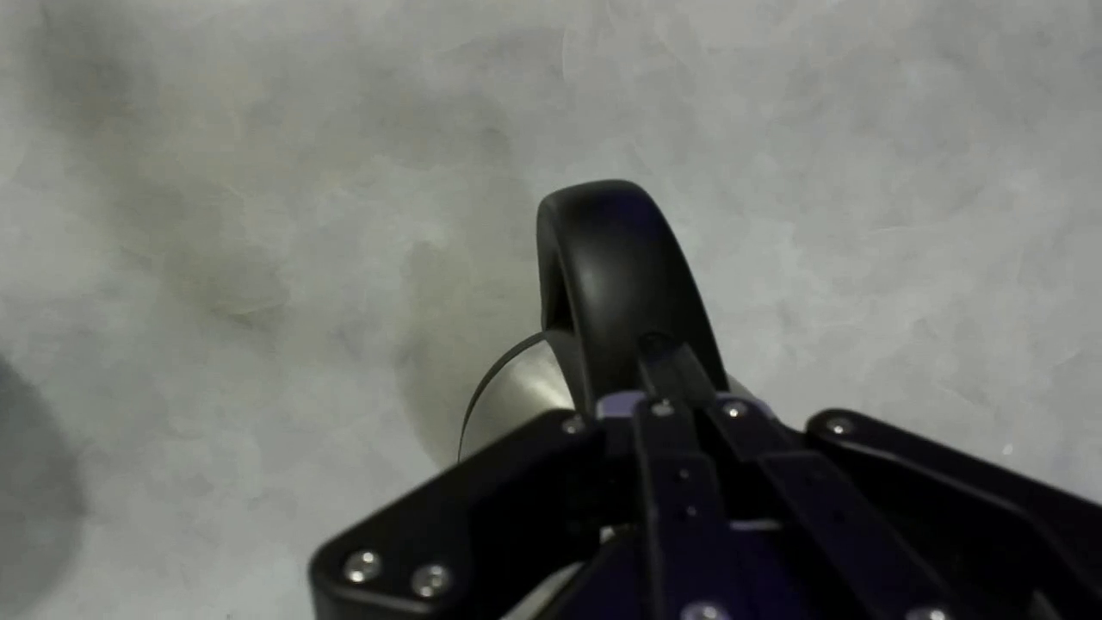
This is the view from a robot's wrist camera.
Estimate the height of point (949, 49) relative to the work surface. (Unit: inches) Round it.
It's 0 inches up.
